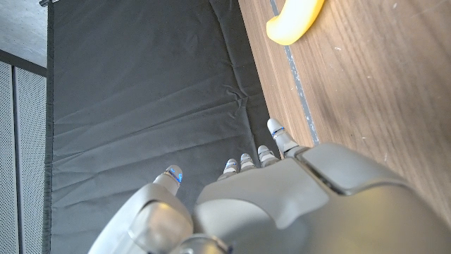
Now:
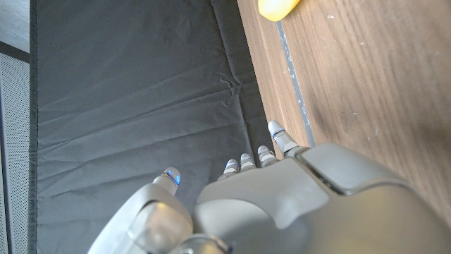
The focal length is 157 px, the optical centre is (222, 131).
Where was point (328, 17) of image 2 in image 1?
[335, 48]
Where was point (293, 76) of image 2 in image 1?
[301, 94]
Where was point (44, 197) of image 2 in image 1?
[57, 207]
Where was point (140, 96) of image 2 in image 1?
[150, 108]
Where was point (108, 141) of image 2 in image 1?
[120, 152]
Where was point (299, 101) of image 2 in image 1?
[308, 118]
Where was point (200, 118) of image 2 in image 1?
[208, 129]
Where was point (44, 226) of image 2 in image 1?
[58, 236]
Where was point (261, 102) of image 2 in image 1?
[268, 113]
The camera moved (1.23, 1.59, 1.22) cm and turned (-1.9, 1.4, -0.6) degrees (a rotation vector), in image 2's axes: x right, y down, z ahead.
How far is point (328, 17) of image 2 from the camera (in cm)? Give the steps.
Same point in image 1: (335, 48)
Lens distortion: small, but non-square pixels can throw off triangulation
Depth ≈ 14.1 cm
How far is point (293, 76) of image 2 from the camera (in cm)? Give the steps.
Same point in image 1: (301, 94)
Lens distortion: small, but non-square pixels can throw off triangulation
Depth ≈ 23.8 cm
